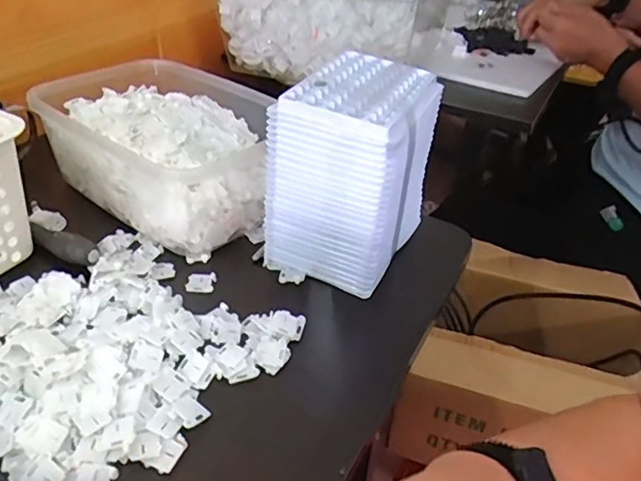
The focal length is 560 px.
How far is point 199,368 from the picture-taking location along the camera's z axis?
368 mm

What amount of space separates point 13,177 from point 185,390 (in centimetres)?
21.3

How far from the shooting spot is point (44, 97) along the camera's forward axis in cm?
52.4

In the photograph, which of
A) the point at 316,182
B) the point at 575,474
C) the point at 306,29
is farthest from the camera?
the point at 306,29

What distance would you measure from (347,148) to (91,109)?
0.290 metres

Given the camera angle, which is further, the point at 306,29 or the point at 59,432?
the point at 306,29

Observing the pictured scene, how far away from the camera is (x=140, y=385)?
35.0 centimetres

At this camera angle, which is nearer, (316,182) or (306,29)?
(316,182)

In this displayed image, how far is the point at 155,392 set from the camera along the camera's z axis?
1.145 feet

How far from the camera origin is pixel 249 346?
0.388 meters

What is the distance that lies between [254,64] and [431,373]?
0.487 m

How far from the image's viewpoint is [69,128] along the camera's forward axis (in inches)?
18.79

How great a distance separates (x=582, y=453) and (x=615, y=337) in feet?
1.671

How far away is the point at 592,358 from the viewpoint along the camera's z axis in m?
0.758

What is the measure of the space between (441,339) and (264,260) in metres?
0.278

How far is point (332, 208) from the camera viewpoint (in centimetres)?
41.3

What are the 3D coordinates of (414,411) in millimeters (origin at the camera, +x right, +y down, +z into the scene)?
(105, 191, 625)

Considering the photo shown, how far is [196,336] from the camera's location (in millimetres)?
395

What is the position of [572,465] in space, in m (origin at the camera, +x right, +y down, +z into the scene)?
(0.122, 0.109, 0.271)

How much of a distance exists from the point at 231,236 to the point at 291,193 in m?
0.093

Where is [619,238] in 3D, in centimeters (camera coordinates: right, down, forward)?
(46.8, -0.3, 87.3)

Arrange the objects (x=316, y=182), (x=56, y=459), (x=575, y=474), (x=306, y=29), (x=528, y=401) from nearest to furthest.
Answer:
(x=575, y=474)
(x=56, y=459)
(x=316, y=182)
(x=528, y=401)
(x=306, y=29)
